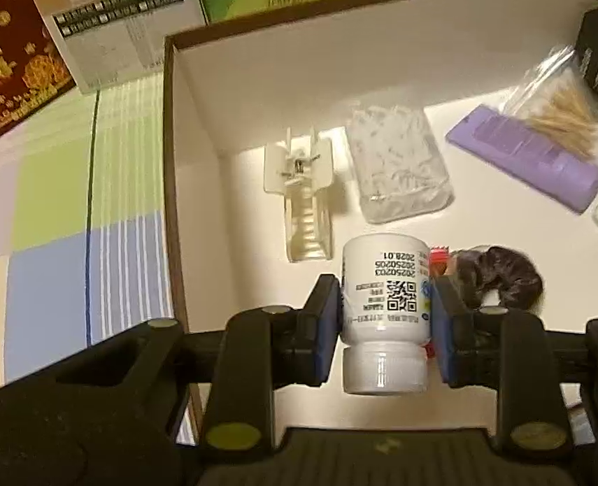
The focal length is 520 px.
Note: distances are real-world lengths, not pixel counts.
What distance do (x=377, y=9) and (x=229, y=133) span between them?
0.13m

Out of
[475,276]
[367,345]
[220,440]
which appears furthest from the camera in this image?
[475,276]

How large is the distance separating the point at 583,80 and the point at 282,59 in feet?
0.71

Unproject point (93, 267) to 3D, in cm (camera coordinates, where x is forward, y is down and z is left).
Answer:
(35.2, 2.1, 14.7)

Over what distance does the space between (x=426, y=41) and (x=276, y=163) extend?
0.13 meters

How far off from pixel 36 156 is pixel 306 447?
1.400 feet

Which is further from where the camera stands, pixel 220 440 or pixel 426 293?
pixel 426 293

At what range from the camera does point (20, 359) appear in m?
0.32

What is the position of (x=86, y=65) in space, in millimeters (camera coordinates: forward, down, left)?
(408, -145, 190)

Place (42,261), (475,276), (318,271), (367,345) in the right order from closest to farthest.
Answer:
(367,345)
(475,276)
(318,271)
(42,261)

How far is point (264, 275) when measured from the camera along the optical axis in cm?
32.8

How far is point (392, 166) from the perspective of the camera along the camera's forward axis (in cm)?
32.6

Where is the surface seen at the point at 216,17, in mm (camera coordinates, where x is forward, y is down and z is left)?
(408, -186, 75)

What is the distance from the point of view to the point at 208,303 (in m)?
0.24

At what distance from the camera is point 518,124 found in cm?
33.7

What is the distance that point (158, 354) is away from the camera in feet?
0.30

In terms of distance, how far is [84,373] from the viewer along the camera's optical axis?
0.09m

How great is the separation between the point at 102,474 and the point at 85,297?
1.015ft

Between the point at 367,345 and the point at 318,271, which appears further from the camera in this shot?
the point at 318,271

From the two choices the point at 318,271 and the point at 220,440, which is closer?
the point at 220,440

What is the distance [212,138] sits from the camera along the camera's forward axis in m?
0.36

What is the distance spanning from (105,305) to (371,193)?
0.19 meters

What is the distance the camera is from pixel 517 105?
1.143 feet
